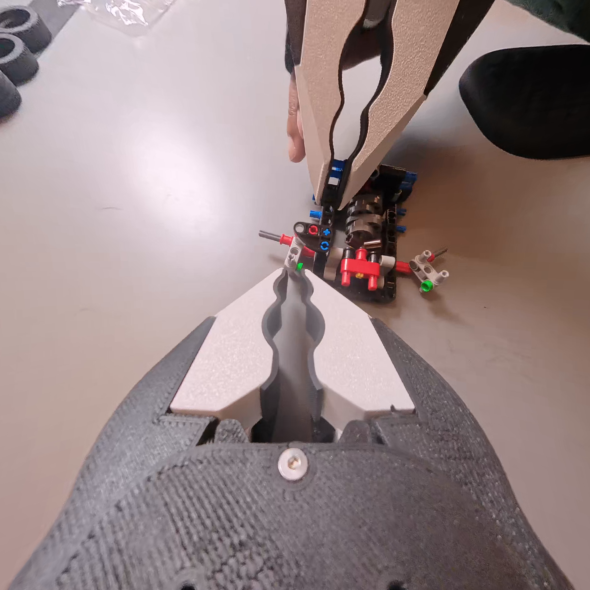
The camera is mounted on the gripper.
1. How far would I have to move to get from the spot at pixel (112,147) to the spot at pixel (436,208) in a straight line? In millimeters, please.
265
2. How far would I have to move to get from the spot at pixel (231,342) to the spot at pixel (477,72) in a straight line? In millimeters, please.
334
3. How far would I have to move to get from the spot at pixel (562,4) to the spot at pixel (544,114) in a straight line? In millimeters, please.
70
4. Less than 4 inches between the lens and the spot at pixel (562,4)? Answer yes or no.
No
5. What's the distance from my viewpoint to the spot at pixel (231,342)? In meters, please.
0.084
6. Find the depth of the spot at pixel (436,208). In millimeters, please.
200
